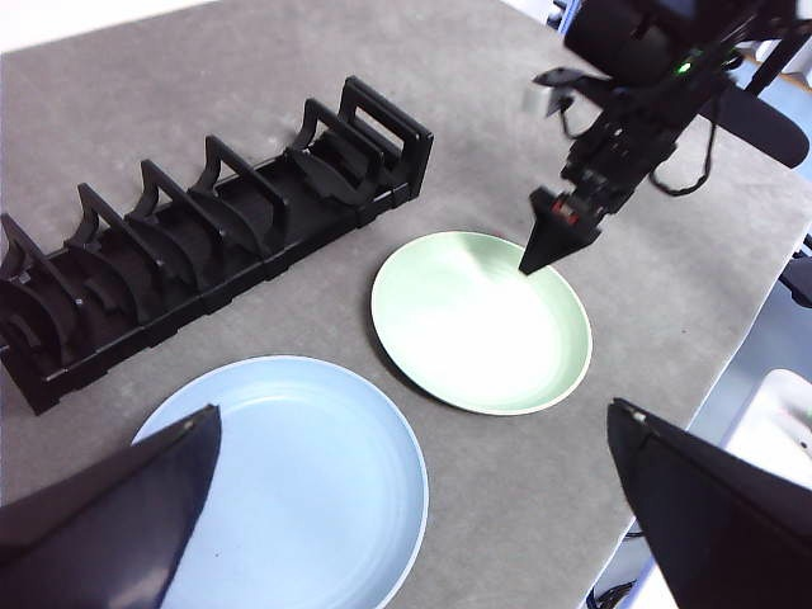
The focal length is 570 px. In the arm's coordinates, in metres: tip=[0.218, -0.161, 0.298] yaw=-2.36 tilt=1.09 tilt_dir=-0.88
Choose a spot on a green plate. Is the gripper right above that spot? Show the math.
Green plate: pixel (495, 339)
Going straight down, the gripper lands: below the image
Gap right in the image ≈ 0.118 m
Gap up in the image ≈ 0.252 m
Image right, in the arm's axes = (cos(yaw), sin(yaw)) = (cos(-2.36), sin(-2.36)) = (-0.710, -0.704)
Image up, in the arm's axes = (-sin(yaw), cos(yaw)) = (0.704, -0.710)
Move = gap right · image right + gap up · image up = 0.118 · (-0.710, -0.704) + 0.252 · (0.704, -0.710) = (0.094, -0.262) m
Target = tip + move = (0.218, -0.161) + (0.094, -0.262) = (0.312, -0.423) m
Length of the move = √(0.094² + (-0.262)²) = 0.278 m
Lined up (within 0.02 m)? 0.278 ≥ 0.02, so no
